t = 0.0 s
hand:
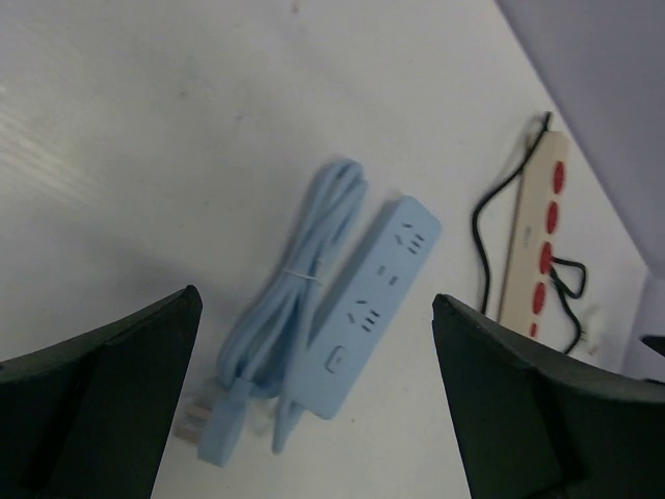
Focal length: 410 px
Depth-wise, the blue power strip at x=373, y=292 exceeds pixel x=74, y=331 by 0.085m.
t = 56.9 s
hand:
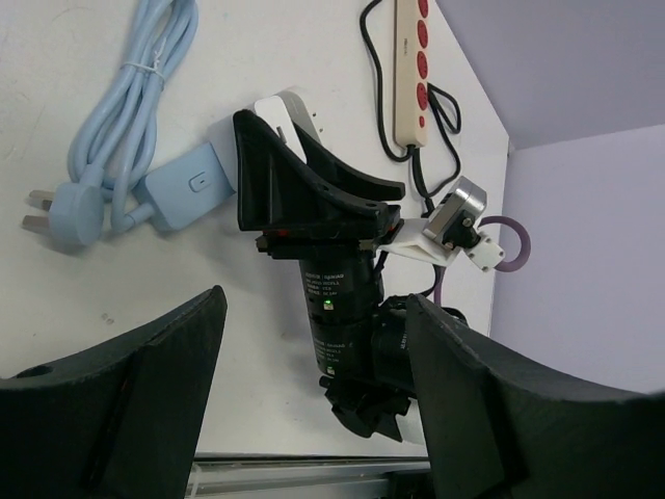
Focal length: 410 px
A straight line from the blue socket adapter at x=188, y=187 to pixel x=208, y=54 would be 0.127m long.
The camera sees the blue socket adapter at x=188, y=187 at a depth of 0.291m.
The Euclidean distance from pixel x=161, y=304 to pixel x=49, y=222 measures 0.098m.
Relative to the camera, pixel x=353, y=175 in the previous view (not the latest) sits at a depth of 0.268m.
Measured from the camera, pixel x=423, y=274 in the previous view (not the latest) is 0.370m away.
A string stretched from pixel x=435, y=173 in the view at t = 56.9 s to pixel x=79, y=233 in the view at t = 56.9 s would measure 0.534m.
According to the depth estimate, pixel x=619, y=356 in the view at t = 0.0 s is 0.713m from the camera.
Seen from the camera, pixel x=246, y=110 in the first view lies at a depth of 0.253m.
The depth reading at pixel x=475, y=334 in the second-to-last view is 0.104m.
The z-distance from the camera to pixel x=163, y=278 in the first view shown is 0.233m.
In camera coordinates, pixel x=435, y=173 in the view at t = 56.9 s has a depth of 0.650m.
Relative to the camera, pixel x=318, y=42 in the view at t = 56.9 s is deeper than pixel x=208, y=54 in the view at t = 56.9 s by 0.104m.
